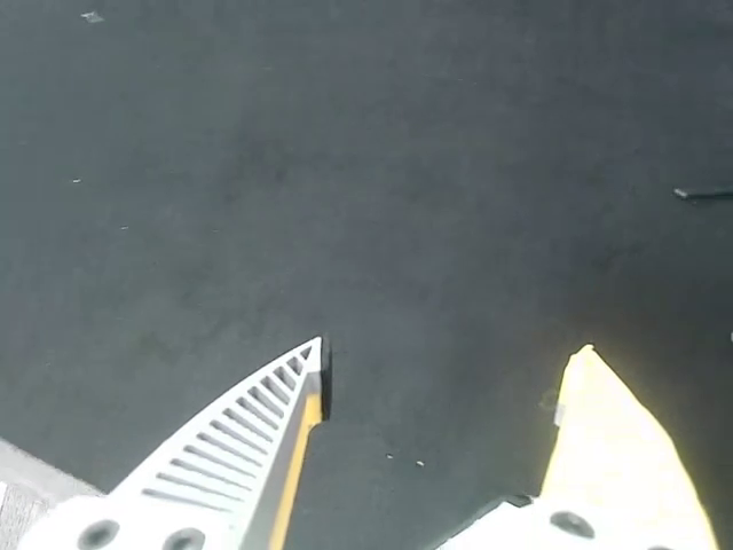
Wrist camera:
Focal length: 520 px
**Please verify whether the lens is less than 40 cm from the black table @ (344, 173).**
yep

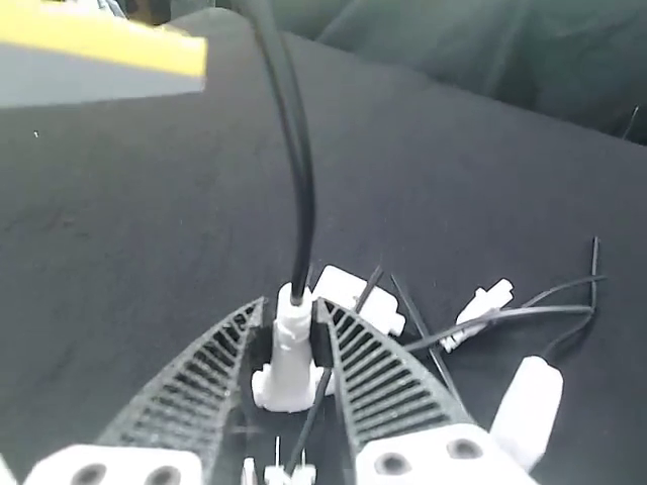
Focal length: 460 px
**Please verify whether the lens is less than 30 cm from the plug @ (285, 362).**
yep

